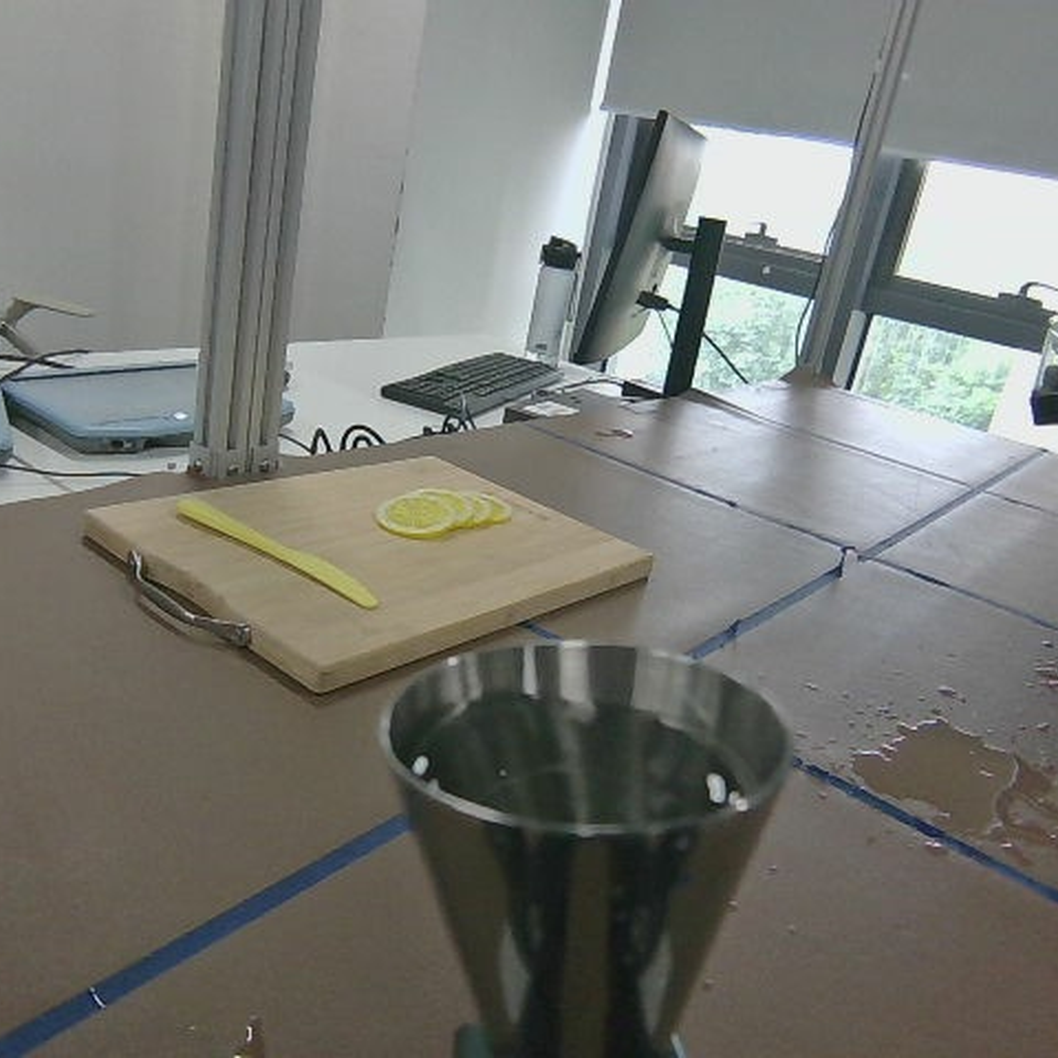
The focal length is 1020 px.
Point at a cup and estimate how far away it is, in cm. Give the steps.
Location: (545, 838)
Edges: (422, 850), (750, 850)
Span in pixels = 750 - 422 = 328 px
Actual span ≈ 6.2 cm
Distance from the camera = focal length * actual span / span in pixels = 1020 * 6.2 / 328 = 19.3 cm
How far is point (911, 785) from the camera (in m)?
0.564
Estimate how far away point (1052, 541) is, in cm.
107.2
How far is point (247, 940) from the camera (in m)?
0.378
